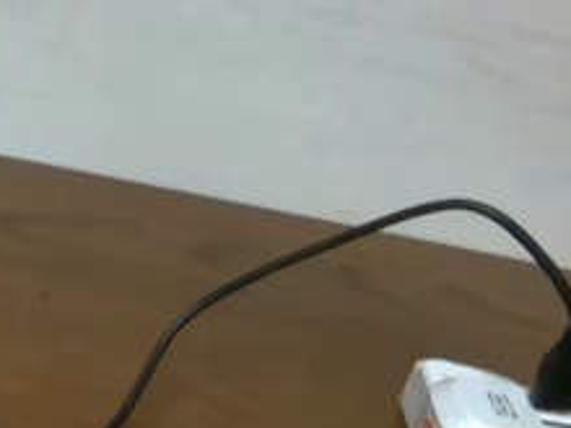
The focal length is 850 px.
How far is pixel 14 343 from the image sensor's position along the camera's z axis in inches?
15.80

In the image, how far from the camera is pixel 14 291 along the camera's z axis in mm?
444

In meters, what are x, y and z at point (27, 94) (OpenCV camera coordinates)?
(-0.183, -0.086, 0.588)

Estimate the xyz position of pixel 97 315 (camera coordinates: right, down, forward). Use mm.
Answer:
(-101, 54, 446)

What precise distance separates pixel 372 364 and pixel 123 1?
0.288m

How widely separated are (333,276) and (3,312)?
8.66 inches

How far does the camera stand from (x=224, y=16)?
0.578 meters

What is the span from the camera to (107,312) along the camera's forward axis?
0.449 metres

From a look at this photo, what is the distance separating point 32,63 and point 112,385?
282 mm

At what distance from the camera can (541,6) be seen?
59.2 cm

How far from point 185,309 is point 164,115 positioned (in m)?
0.181

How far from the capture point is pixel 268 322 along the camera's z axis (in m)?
0.484

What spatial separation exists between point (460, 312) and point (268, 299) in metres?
0.124

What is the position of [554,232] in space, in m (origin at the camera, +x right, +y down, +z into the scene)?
(0.184, 0.015, 0.658)

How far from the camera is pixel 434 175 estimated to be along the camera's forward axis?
63.4 centimetres

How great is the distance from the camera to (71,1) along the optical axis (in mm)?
565

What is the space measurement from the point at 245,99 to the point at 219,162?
4.9 centimetres

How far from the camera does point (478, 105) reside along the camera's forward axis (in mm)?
615
